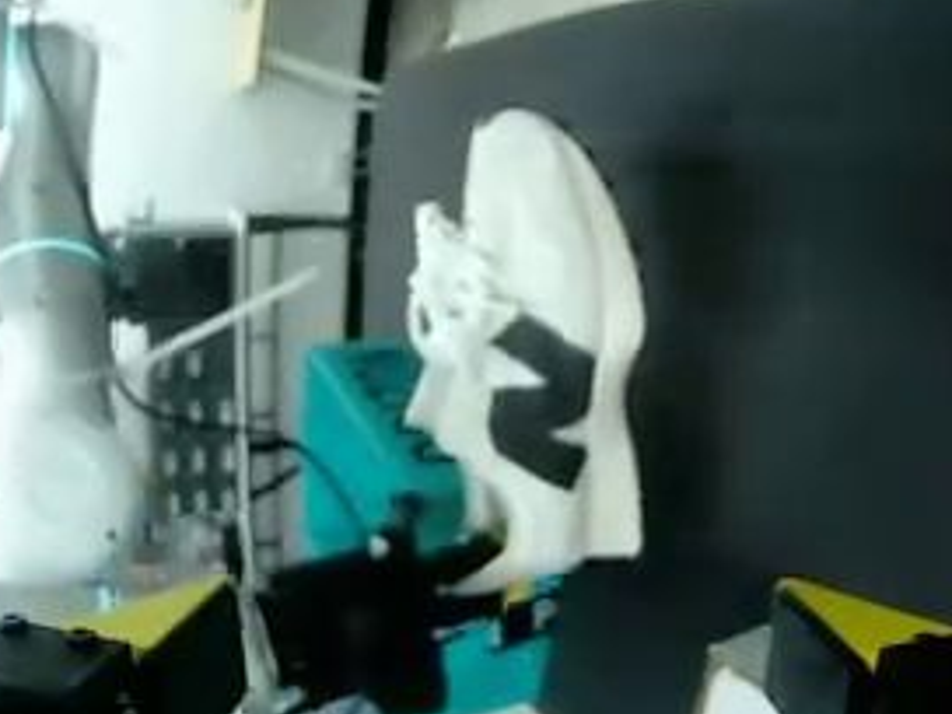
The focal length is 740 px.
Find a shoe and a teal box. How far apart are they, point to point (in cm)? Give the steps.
Shoe: pixel (526, 313), depth ≈ 39.6 cm
Teal box: pixel (411, 460), depth ≈ 64.2 cm
Difference in the image plane ≈ 16.2 cm
Depth difference = 64.2 - 39.6 = 24.6 cm
Total distance = √(difference in the image plane² + depth difference²) = √(16.2² + 24.6²) = 29.5 cm
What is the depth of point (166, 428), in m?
2.85
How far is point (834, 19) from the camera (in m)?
0.39
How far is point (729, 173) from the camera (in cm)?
47.9
